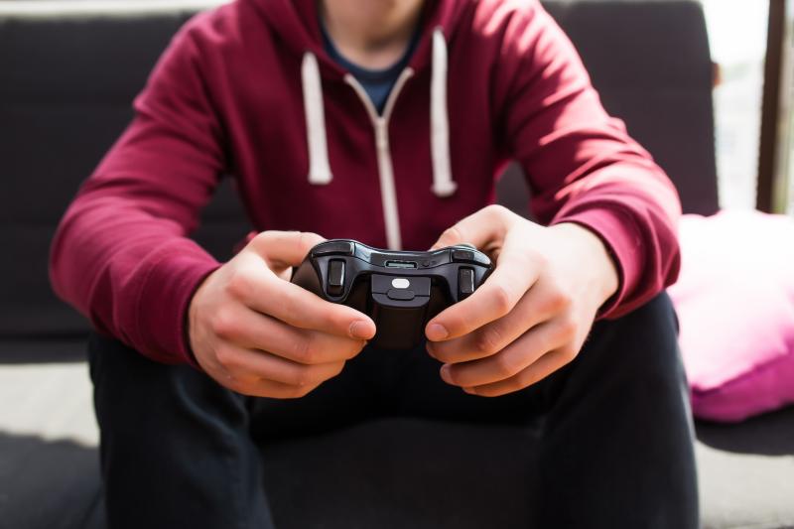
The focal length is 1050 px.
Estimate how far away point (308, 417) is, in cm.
111.5
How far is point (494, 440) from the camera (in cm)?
111.7
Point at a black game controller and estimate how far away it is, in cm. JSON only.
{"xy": [393, 285], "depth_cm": 74.3}
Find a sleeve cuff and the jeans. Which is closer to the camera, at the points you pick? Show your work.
Sleeve cuff: at (170, 304), depth ≈ 85.6 cm
Jeans: at (576, 413), depth ≈ 95.8 cm
Comparison: 85.6 < 95.8
Closer to the camera: sleeve cuff
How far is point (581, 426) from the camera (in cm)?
95.2
